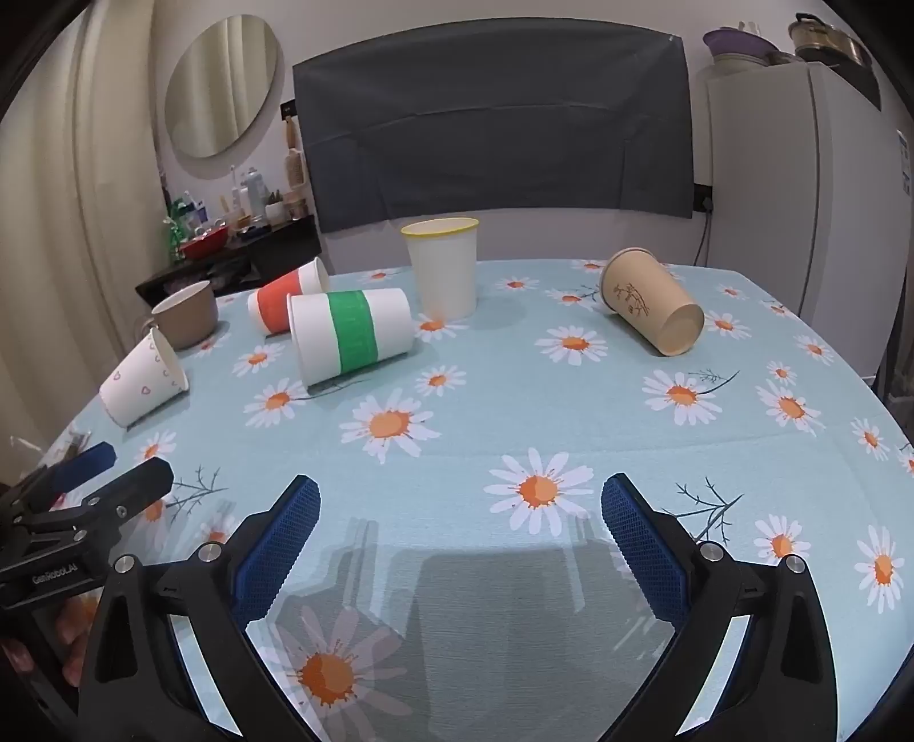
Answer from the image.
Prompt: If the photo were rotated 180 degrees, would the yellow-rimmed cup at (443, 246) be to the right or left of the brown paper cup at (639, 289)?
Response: right

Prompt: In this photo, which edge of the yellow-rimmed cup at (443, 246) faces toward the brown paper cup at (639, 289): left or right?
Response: right

